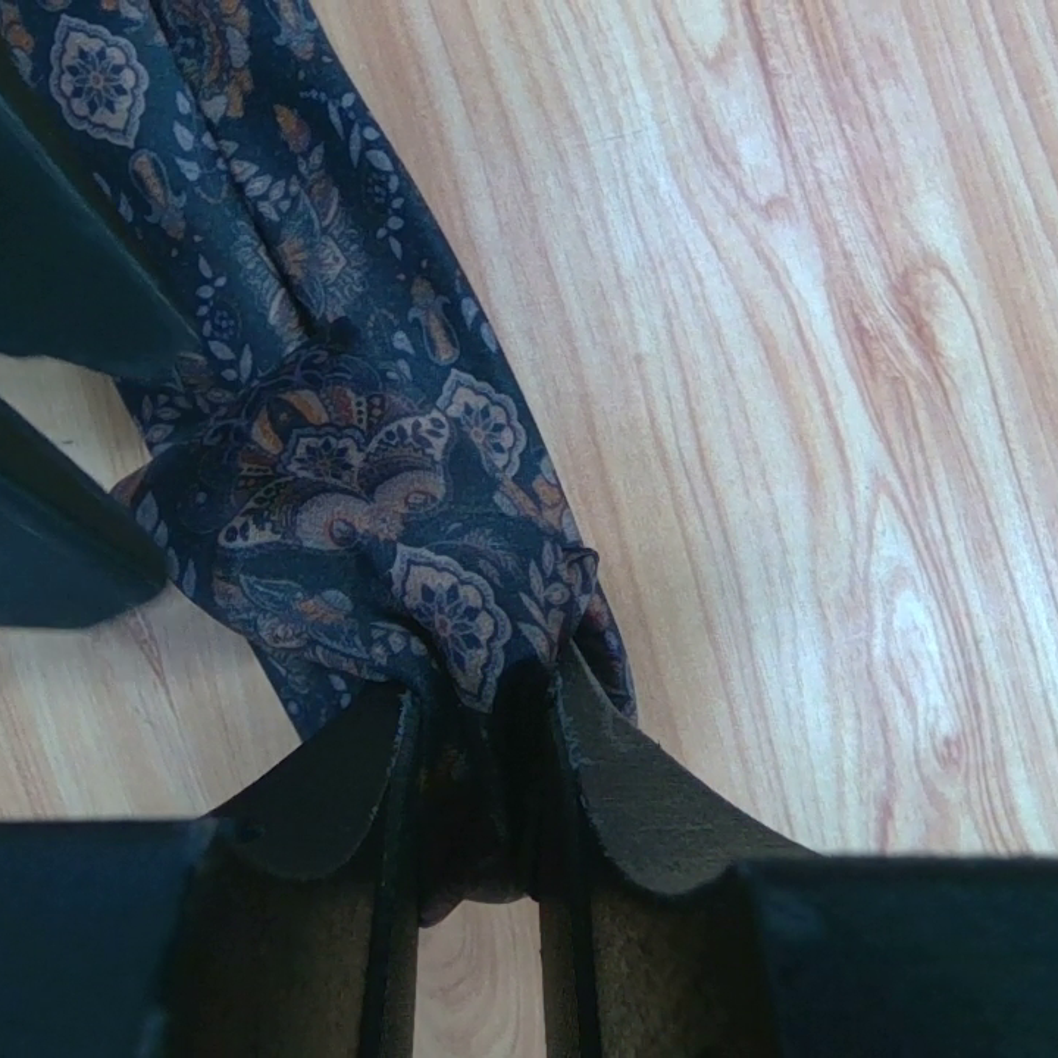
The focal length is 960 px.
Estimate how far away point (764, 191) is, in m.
0.151
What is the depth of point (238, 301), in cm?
15.4
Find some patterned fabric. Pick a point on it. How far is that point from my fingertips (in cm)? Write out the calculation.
Where the fingertips would meet: pixel (488, 660), depth ≈ 14.9 cm
Patterned fabric: pixel (346, 497), depth ≈ 12.9 cm
Ahead = object depth − fingertip depth = 12.9 − 14.9 = -2.0 cm
Right of the fingertips ≈ -1.9 cm
Down from the fingertips ≈ -2.4 cm
Straight-line distance = √(ahead² + right² + down²) = √((-2.0)² + (-1.9)² + (-2.4)²) = 3.7 cm
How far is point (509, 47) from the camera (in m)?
0.155
